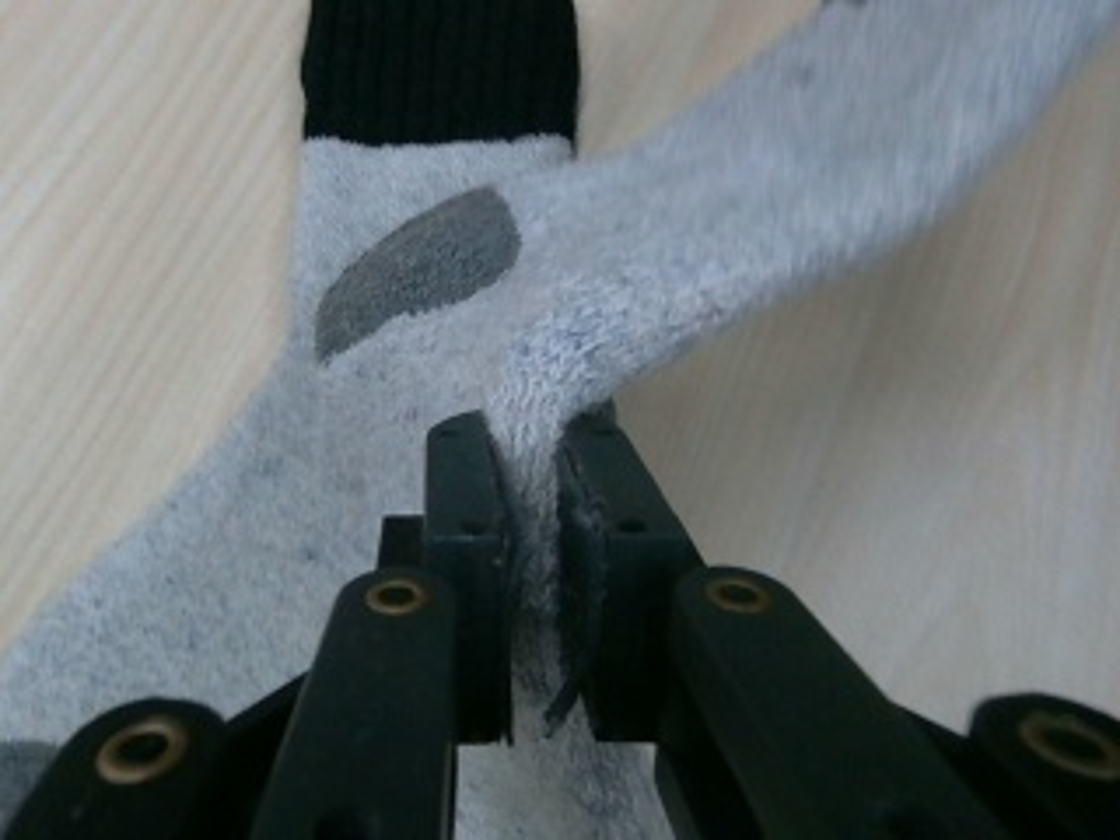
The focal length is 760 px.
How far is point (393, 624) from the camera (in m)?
0.066
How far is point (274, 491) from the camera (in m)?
0.189
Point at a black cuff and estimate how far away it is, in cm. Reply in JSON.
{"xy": [446, 68], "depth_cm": 24.3}
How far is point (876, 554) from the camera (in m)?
0.207
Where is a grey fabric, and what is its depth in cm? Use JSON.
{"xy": [694, 246], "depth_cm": 9.1}
